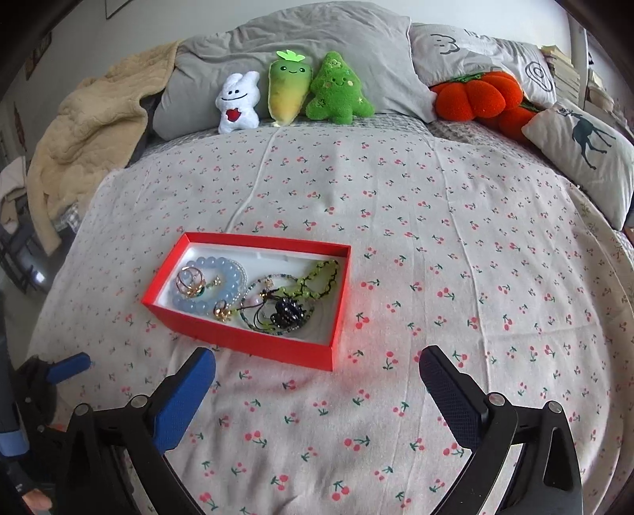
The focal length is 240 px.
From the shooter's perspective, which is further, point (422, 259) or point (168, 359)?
point (422, 259)

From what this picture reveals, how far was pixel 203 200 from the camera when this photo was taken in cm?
35.5

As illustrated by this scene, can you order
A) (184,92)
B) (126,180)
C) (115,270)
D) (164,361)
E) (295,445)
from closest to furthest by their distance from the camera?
(295,445), (164,361), (115,270), (126,180), (184,92)

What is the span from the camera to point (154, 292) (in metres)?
0.193

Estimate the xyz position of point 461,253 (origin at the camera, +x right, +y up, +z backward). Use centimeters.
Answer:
(16.7, 3.0, -25.0)

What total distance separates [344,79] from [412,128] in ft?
0.664

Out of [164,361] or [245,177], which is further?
[245,177]

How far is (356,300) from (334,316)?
0.057m

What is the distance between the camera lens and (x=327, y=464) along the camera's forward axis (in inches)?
5.57

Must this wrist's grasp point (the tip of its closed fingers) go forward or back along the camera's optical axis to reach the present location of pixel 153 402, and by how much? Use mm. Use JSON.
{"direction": "back", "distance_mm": 69}

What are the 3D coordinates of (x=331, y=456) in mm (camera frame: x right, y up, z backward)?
(10, -130, -145)

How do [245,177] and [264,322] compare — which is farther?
[245,177]

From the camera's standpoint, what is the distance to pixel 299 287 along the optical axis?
7.82 inches

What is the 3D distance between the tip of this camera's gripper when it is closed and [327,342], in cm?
3.9

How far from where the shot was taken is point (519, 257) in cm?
23.7

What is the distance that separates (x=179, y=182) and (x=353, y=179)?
317mm

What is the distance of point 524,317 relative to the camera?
189mm

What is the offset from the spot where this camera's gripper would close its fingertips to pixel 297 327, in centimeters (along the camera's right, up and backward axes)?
(-1.6, 0.0, -5.0)

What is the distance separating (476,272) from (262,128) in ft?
1.517

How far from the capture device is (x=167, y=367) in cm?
19.3

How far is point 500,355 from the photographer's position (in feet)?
0.562

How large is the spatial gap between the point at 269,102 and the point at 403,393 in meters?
0.619

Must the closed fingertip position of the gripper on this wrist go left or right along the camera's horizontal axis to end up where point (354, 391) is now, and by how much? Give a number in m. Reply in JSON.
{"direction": "right", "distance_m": 0.027}

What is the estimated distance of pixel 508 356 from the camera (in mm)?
169

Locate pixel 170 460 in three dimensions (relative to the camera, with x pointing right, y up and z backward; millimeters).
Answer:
(-128, -156, -137)

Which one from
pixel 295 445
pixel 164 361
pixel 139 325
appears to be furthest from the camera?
pixel 139 325

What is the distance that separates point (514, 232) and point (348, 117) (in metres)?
0.439
